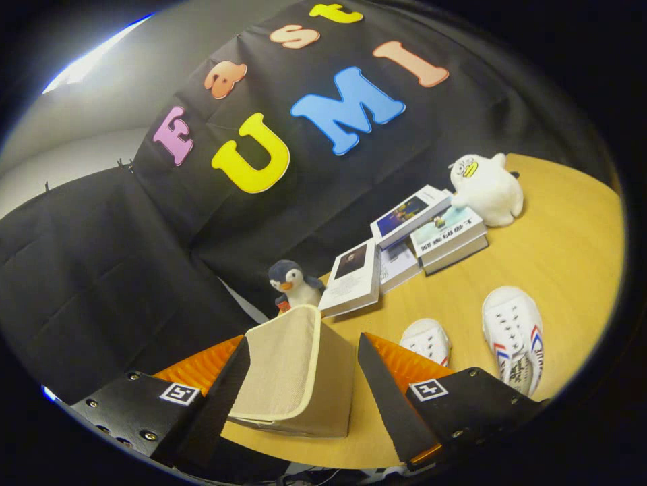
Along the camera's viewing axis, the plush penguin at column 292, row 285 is 627 mm out.
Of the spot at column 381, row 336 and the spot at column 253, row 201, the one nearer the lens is the spot at column 381, row 336.
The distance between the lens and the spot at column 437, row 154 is 684 mm.
